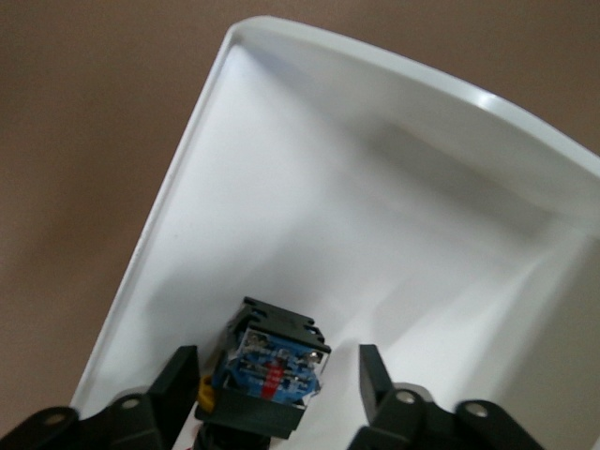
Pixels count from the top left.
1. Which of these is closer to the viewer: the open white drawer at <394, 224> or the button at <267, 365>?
the button
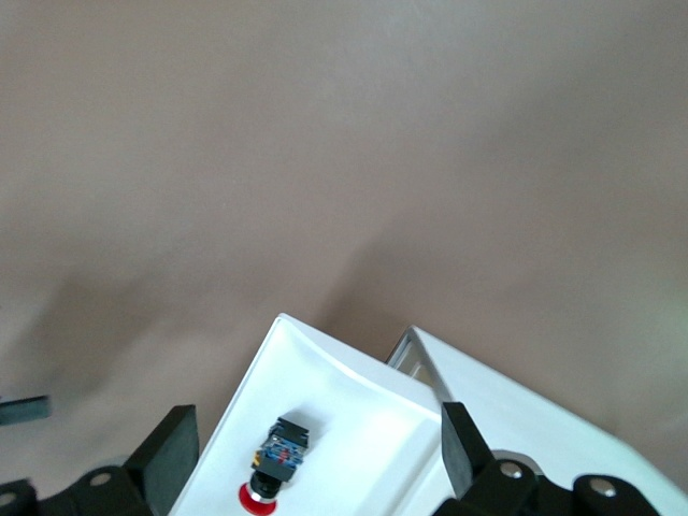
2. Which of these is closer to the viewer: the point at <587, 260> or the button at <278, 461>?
the button at <278, 461>
